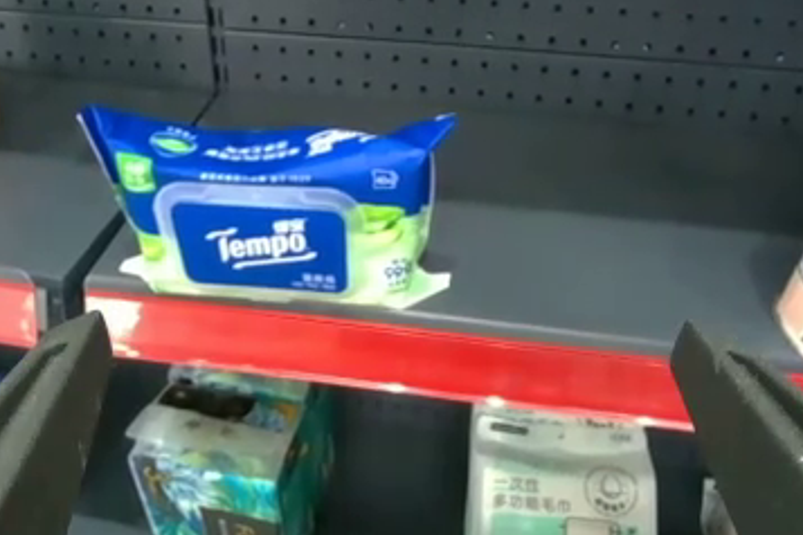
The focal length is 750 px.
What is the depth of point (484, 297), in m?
0.437
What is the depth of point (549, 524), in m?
0.700
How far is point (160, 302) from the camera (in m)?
0.433
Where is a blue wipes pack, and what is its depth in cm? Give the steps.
Location: (275, 214)
Edge pixels: (122, 203), (428, 211)
Size in pixels = √((428 - 122)² + (211 - 203)²) = 306 px
Real size ≈ 16.4 cm
Distance from the camera = focal length × real size / size in pixels = 750 × 16.4 / 306 = 40.2 cm
